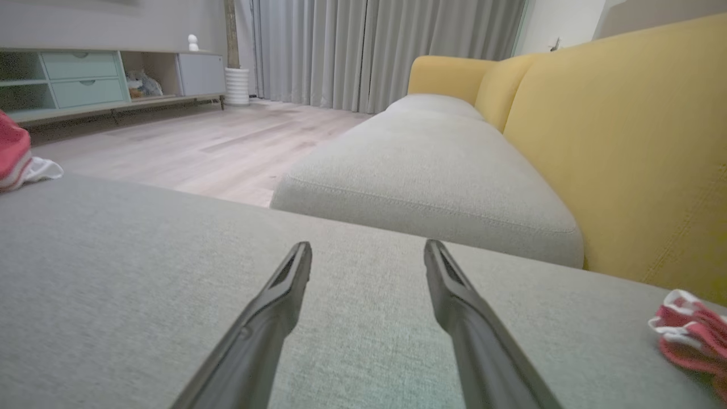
the spot at pixel column 304, row 34 depth (feet) = 10.6
distance camera to the spot at pixel column 50, row 206 (feet) = 0.8
camera range to the spot at pixel column 326, row 67 (feet) = 10.9
